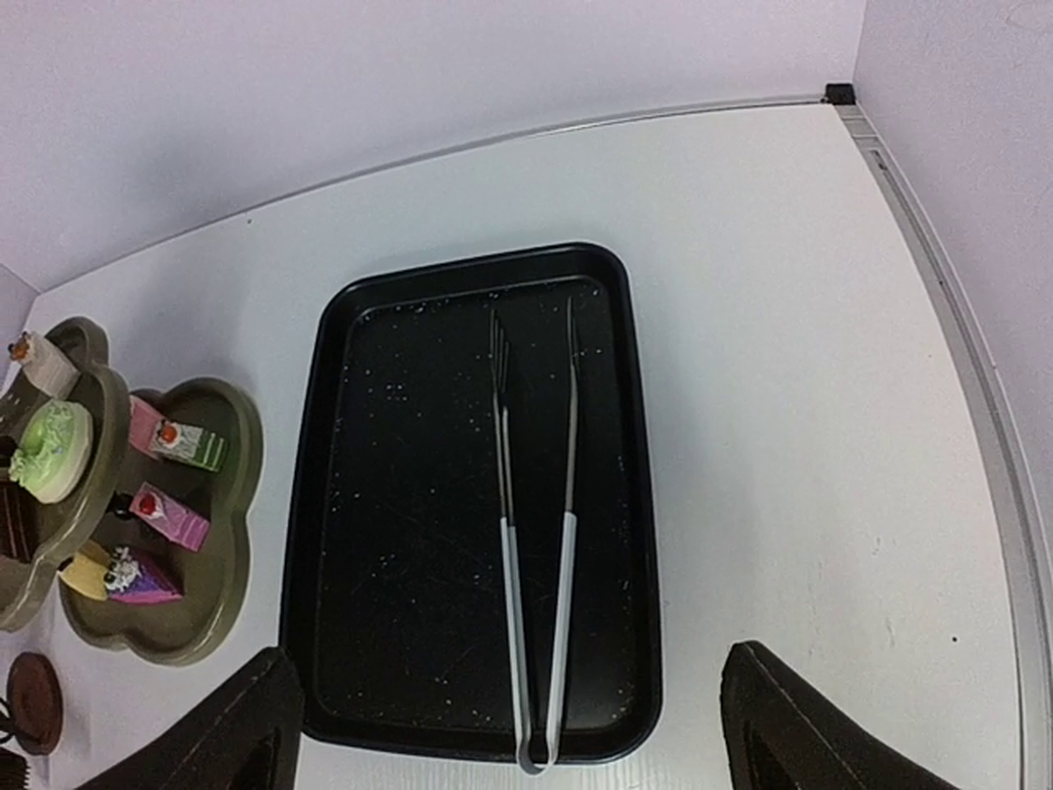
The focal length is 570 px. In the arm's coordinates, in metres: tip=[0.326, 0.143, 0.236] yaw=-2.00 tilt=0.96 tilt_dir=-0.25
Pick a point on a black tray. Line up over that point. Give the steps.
Black tray: pixel (392, 608)
Where the gripper would land: (615, 666)
Offset right in the image: about -0.141 m
Offset up in the image: about 0.039 m
Image right, in the arm's axes = (cos(yaw), sin(yaw)) = (cos(-2.00), sin(-2.00)) = (-0.416, -0.909)
Image up, in the arm's axes = (-sin(yaw), cos(yaw)) = (0.909, -0.416)
Move = offset right * image right + offset up * image up = -0.141 * (-0.416, -0.909) + 0.039 * (0.909, -0.416) = (0.094, 0.112) m
Target = tip + move = (0.326, 0.143) + (0.094, 0.112) = (0.420, 0.255) m
Distance to move = sqrt(0.094^2 + 0.112^2) = 0.146 m
Lined up before moving (within 0.02 m)? 0.146 >= 0.02, so no
